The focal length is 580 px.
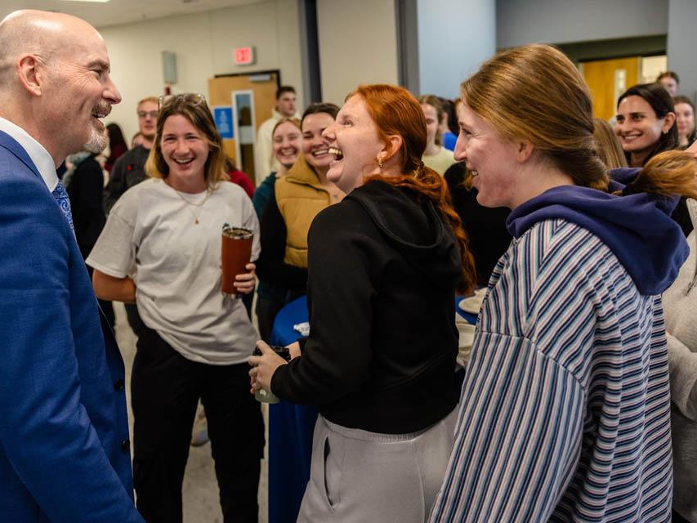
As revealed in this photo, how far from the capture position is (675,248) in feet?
2.99

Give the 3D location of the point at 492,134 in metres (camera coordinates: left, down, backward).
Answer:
(-0.25, -0.22, -1.03)

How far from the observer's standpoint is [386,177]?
4.46 feet

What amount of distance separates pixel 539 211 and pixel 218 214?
4.47ft

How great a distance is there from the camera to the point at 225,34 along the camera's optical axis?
327 inches

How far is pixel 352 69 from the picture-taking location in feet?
20.4

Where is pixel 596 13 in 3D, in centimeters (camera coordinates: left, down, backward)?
(-347, -347, -810)

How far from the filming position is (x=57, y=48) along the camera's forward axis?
1063 millimetres

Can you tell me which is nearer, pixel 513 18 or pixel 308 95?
pixel 308 95

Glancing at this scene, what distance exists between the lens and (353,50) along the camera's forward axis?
244 inches

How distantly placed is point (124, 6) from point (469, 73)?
7.88 m

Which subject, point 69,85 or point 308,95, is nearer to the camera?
point 69,85

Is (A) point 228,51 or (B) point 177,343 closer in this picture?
(B) point 177,343

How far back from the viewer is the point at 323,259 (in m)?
1.21

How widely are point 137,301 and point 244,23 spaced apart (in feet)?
23.1

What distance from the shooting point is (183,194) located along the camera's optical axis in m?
2.02

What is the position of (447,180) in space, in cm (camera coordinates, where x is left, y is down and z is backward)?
(-52, -43, -306)

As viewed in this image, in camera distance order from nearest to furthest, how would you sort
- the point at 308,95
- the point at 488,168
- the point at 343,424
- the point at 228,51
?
the point at 488,168
the point at 343,424
the point at 308,95
the point at 228,51

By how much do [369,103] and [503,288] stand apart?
710mm

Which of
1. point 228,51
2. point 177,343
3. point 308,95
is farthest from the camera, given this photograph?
point 228,51

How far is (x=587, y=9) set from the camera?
8146 mm

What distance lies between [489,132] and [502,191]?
108 mm

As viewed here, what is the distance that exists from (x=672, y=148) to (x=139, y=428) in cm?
259
